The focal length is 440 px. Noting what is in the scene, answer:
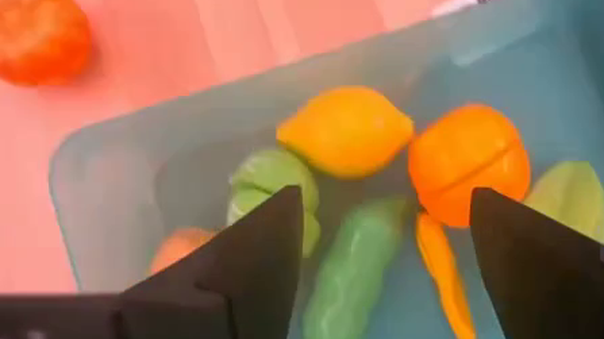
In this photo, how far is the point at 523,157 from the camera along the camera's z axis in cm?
18.1

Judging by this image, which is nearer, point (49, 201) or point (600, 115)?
point (600, 115)

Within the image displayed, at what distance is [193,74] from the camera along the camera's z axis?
0.792 ft

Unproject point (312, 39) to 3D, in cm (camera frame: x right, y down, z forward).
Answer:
(0.6, -7.1, 23.6)

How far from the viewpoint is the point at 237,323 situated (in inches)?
2.92

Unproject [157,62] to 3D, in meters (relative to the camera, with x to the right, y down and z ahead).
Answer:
(-0.078, -0.059, 0.242)

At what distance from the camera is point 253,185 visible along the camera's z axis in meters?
0.191

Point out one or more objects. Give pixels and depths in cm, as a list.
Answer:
- lemon (345, 128): 19.3 cm

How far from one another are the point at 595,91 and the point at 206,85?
0.683 feet

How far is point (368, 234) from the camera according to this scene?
0.648 feet

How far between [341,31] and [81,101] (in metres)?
0.147

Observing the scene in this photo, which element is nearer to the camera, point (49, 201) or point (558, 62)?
point (558, 62)

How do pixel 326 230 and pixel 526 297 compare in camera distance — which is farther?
pixel 326 230

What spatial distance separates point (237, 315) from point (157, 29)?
20.8 cm

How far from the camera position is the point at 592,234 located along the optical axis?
18.0cm

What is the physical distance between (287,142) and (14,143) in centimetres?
15.4

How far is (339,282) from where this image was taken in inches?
7.76

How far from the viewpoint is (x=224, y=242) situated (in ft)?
0.250
